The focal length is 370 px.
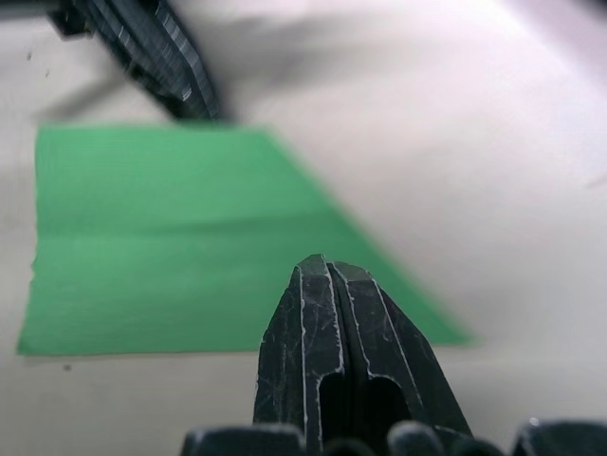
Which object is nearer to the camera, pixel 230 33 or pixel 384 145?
pixel 384 145

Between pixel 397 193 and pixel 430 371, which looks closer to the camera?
pixel 430 371

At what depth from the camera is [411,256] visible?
12.4cm

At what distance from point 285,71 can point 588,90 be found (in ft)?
0.472

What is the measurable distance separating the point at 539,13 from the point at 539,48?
3.4 centimetres

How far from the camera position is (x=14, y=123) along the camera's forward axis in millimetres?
150

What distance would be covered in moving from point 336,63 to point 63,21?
0.121 m

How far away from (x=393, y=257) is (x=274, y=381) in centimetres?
7.4

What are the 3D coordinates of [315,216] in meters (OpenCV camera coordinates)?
(0.004, -0.003, 0.132)

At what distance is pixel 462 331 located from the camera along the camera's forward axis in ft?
0.364

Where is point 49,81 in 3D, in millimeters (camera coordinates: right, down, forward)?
(-113, -64, 163)

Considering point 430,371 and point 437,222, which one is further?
point 437,222

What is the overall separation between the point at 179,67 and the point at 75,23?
0.059m

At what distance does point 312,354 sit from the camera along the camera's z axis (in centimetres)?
6.1

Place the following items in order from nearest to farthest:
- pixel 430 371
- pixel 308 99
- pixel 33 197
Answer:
1. pixel 430 371
2. pixel 33 197
3. pixel 308 99

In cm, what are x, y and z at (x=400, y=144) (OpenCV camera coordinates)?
(3.9, -3.2, 15.0)

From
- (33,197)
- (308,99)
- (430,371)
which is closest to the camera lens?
(430,371)

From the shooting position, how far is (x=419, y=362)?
0.204 ft

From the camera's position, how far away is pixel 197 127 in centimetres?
15.0

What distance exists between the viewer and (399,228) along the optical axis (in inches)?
5.07

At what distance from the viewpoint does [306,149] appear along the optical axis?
14.5 centimetres

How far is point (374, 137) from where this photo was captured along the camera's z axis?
15.1 centimetres

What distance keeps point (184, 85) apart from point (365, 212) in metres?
0.084
